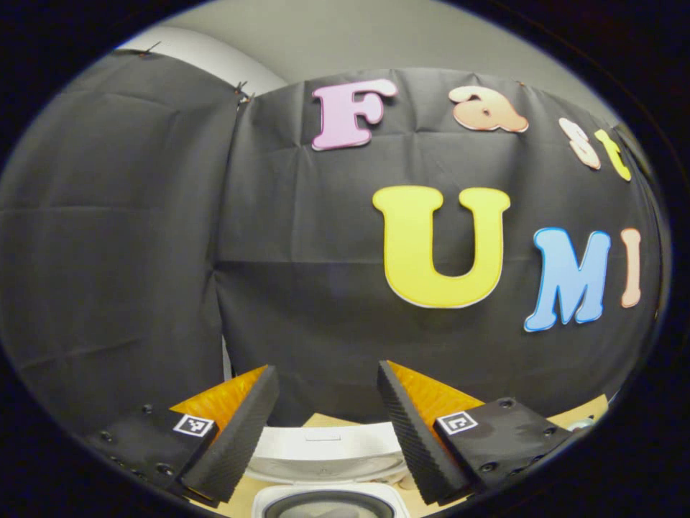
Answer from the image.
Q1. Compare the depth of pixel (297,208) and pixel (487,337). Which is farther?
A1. Pixel (297,208).

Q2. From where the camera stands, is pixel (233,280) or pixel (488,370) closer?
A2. Pixel (488,370).

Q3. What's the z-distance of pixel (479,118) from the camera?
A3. ~51.5 cm.

